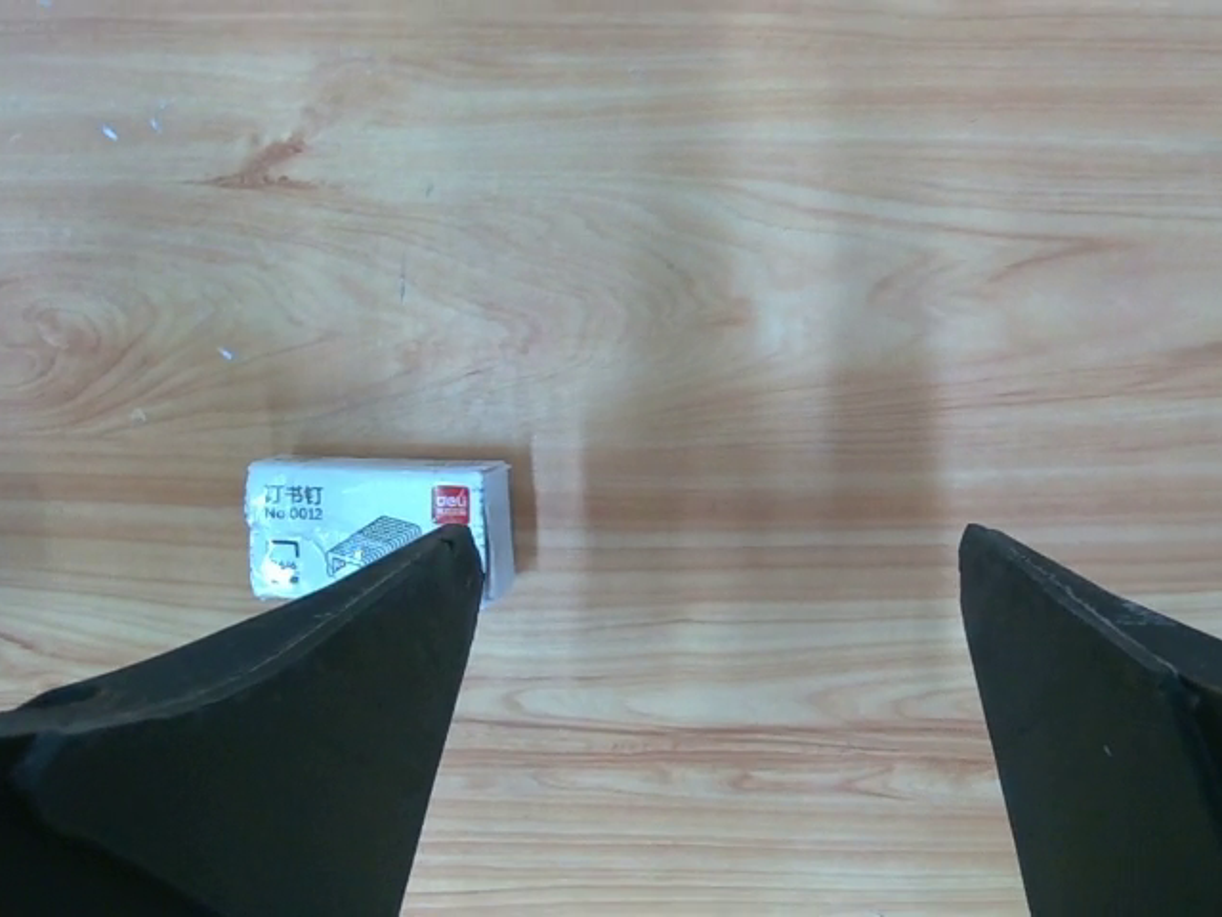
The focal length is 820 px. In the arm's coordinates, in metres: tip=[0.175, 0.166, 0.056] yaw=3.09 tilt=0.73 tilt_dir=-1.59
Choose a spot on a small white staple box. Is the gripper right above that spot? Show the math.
Small white staple box: at (337, 511)
Spot straight below the gripper: (702, 500)
Offset right in the image ~ -0.078 m
Offset up in the image ~ 0.002 m
Image right, in the arm's axes = (cos(yaw), sin(yaw)) = (cos(3.09), sin(3.09)) = (-0.999, 0.052)
Image up, in the arm's axes = (-sin(yaw), cos(yaw)) = (-0.052, -0.999)
Move = offset right * image right + offset up * image up = -0.078 * (-0.999, 0.052) + 0.002 * (-0.052, -0.999) = (0.078, -0.006) m
New position = tip + move = (0.175, 0.166) + (0.078, -0.006) = (0.253, 0.160) m
Length of the move = sqrt(0.078**2 + (-0.006)**2) = 0.078 m
Lined up (within 0.02 m)? 0.078 >= 0.02, so no
